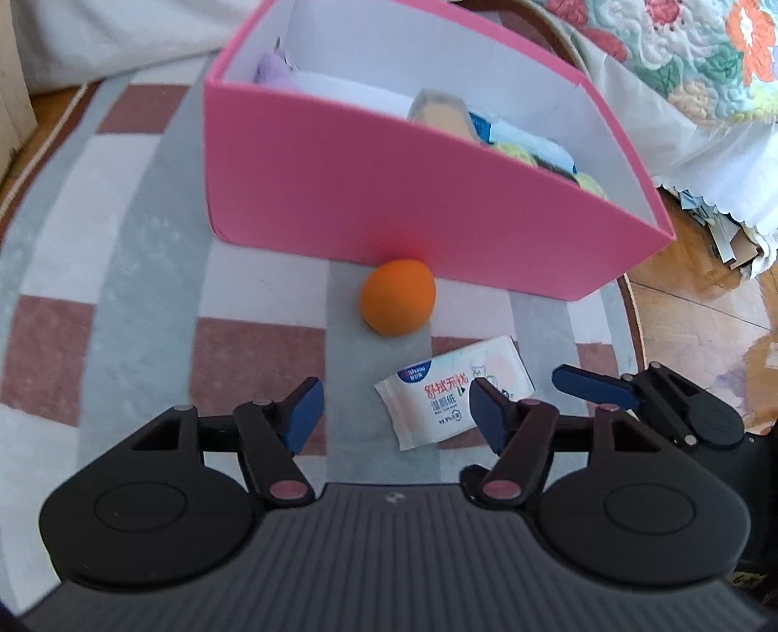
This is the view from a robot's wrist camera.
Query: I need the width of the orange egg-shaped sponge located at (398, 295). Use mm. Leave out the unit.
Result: 41
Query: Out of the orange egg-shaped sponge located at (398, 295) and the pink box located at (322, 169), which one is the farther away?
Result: orange egg-shaped sponge
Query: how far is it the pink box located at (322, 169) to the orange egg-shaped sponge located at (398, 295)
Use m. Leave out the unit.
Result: 0.075
